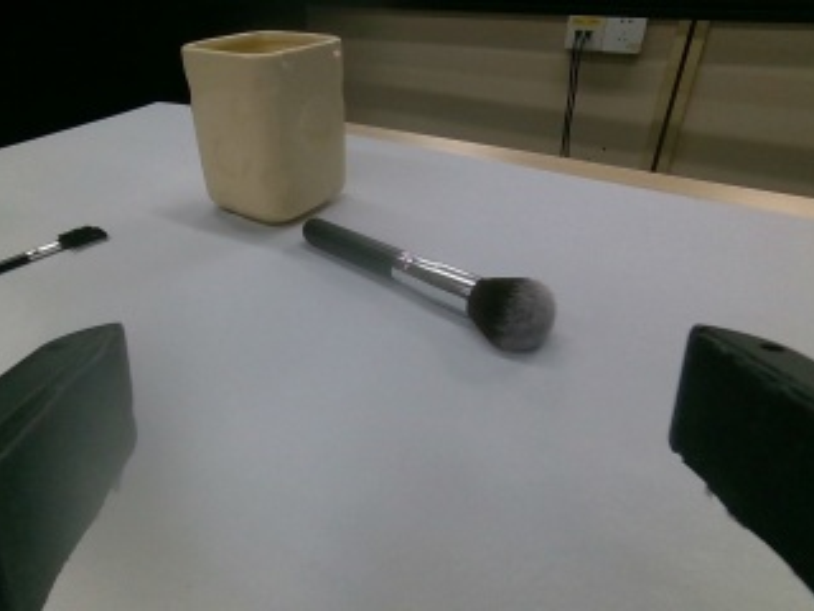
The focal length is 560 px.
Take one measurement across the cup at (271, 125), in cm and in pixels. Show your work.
Actual span ≈ 9.7 cm
Opposite edges: (196, 139), (341, 114)
Span in pixels = √((341 − 196)² + (139 − 114)²) = 147 px
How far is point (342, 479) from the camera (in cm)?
19.7
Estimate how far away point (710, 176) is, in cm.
132.5
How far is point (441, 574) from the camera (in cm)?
16.7
